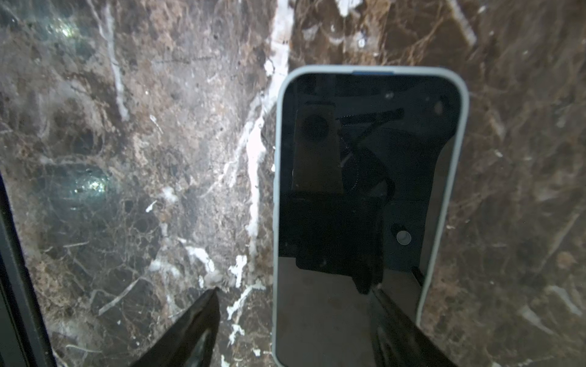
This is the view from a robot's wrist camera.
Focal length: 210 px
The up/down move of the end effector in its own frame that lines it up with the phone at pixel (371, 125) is 2.7 in up.
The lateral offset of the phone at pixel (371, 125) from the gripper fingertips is 1.4 in to the right.
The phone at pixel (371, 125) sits 3.6 in from the camera.
